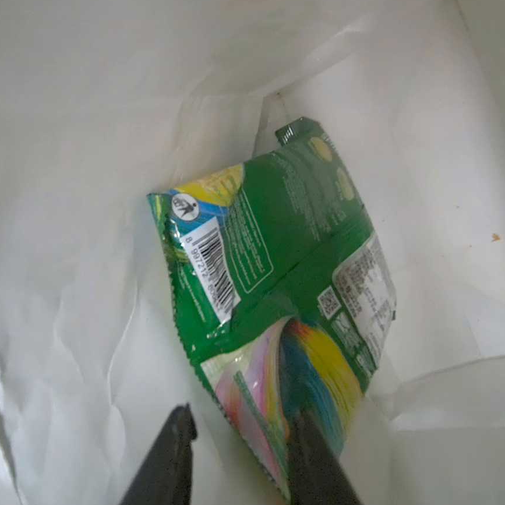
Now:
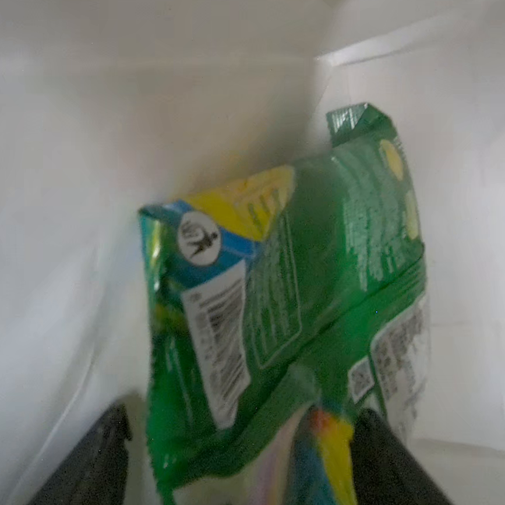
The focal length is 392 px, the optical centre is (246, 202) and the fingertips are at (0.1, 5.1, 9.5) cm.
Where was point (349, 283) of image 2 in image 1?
[304, 235]
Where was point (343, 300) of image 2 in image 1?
[302, 247]
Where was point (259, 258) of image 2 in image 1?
[228, 218]
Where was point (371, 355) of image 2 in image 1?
[334, 285]
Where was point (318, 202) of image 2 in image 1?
[265, 182]
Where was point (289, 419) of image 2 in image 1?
[274, 323]
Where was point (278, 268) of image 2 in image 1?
[245, 227]
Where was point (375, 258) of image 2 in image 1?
[321, 216]
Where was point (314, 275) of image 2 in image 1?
[275, 232]
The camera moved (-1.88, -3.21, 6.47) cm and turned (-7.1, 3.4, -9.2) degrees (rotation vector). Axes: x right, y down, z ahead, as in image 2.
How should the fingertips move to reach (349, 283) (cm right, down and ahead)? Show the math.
Same point in image 1: (304, 235)
Lens distortion: small
Without the rotation = (304, 235) rotated by (7.1, -3.4, 9.2) degrees = (278, 193)
Disparity in y = 193 − 283 = -90 px
Pixels from centre = 193 − 202 = -9 px
Depth = (focal length × move down − pixels from centre × move ahead) ÷ disparity = (392 × (-3.21) − (-9) × 6.47) ÷ (-90) = (-1258.32 − (-58.23)) ÷ (-90) = -1200.09 ÷ (-90) = 13.3 cm
Right of the camera = (x − centre x) × depth ÷ focal length = (349 − 246) × 13.3 ÷ 392 = 3.5 cm
Down from the camera = (y − centre y) × depth ÷ focal length = (283 − 202) × 13.3 ÷ 392 = 2.7 cm
From the fingertips = (right, down, depth) − fingertips = (3.5, 2.7, 13.3) − (0.1, 5.1, 9.5) = (3.4, -2.4, 3.8) cm
Between the fingers? no
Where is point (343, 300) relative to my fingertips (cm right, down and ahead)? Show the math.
Same point in image 1: (302, 247)
Lens distortion: small
Without the rotation = (302, 247) rotated by (7.1, -3.4, 9.2) degrees = (274, 205)
Disparity in y = 205 − 300 = -95 px
Pixels from centre = 205 − 202 = 3 px
Depth = (focal length × move down − pixels from centre × move ahead) ÷ disparity = (392 × (-3.21) − 3 × 6.47) ÷ (-95) = (-1258.32 − 19.41) ÷ (-95) = -1277.73 ÷ (-95) = 13.4 cm
Right of the camera ≈ 3.3 cm
Down from the camera ≈ 3.2 cm
From the fingertips = (right, down, depth) − fingertips = (3.3, 3.2, 13.4) − (0.1, 5.1, 9.5) = (3.2, -1.9, 3.9) cm
Between the fingers? no
